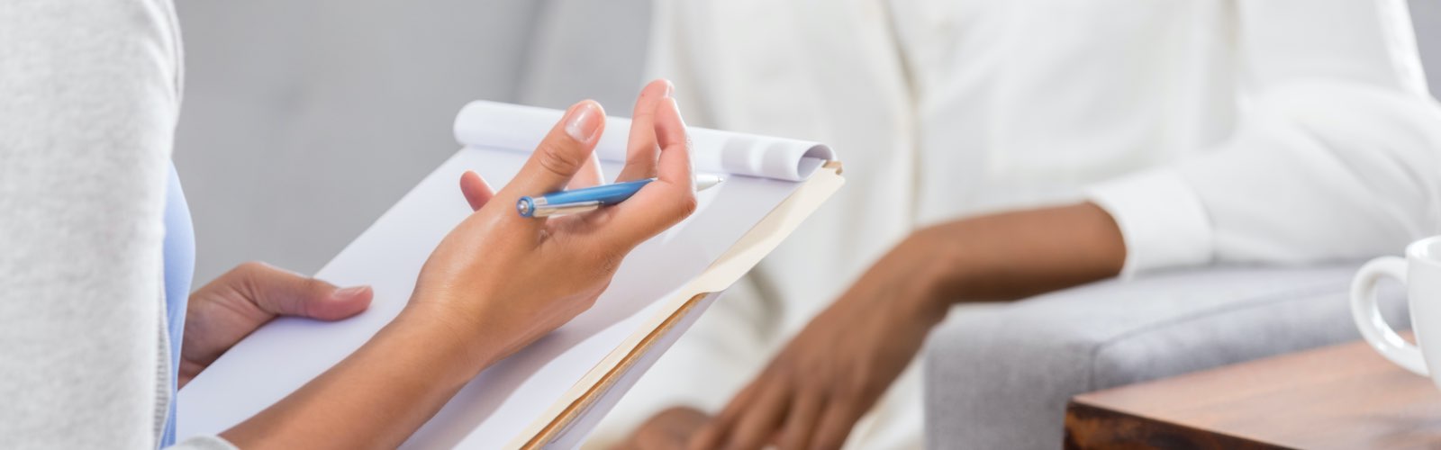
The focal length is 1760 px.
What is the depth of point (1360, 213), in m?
1.38
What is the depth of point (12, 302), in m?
0.71
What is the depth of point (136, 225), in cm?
72.5
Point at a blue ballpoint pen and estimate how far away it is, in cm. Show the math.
Position in the image: (591, 198)
Edges: (516, 210), (720, 177)
Size in the image = √((720 − 516)² + (210 − 177)²) = 207 px
Actual size ≈ 10.3 cm
Depth = focal length × actual size ÷ size in the image = 1760 × 10.3 ÷ 207 = 87.6 cm
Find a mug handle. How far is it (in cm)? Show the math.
Position in the image: (1376, 320)
Edges: (1366, 263), (1407, 370)
Size in the image = √((1407 − 1366)² + (370 − 263)²) = 115 px
Actual size ≈ 6.7 cm
Depth = focal length × actual size ÷ size in the image = 1760 × 6.7 ÷ 115 = 102.5 cm
